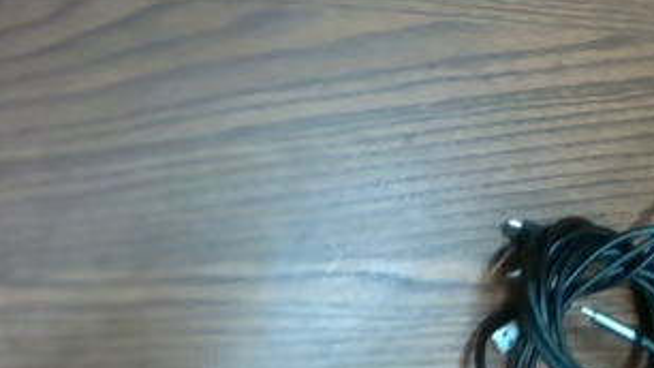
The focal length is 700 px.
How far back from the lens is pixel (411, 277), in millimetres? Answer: about 322 millimetres
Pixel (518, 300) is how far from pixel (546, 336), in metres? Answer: about 0.032 metres
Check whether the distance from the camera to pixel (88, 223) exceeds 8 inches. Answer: yes
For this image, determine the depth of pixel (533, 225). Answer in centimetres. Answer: about 33.0 centimetres
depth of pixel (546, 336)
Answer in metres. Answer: about 0.293 metres
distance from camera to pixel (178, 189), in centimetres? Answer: about 31.8 centimetres
